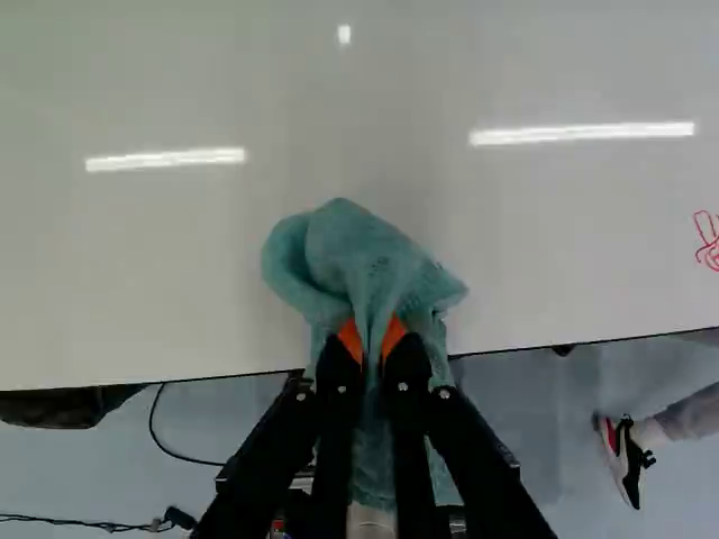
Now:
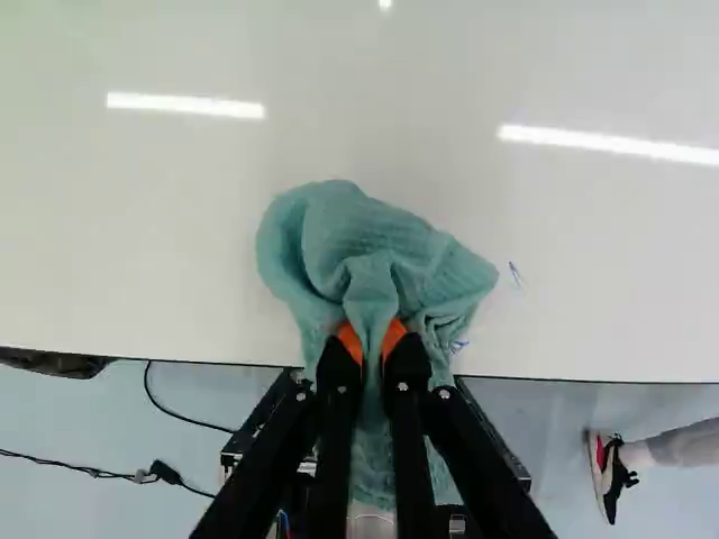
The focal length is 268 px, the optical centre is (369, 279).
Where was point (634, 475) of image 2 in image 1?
[649, 454]
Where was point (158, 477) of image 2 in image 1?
[174, 524]
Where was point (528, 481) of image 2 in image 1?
[518, 468]
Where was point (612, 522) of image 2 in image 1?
[637, 507]
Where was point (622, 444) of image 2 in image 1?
[632, 424]
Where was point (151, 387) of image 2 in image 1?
[156, 431]
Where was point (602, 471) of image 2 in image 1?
[617, 454]
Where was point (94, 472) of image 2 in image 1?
[110, 526]
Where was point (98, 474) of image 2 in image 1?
[114, 528]
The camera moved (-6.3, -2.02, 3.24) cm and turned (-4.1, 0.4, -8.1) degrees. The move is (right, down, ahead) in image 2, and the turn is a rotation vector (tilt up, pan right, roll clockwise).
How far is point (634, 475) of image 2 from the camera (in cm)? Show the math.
In image 1: (649, 454)
Lens distortion: too large to triangulate
Depth ~ 90.7 cm
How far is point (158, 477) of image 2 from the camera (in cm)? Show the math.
In image 1: (174, 524)
Lens distortion: too large to triangulate
Depth ~ 105.5 cm
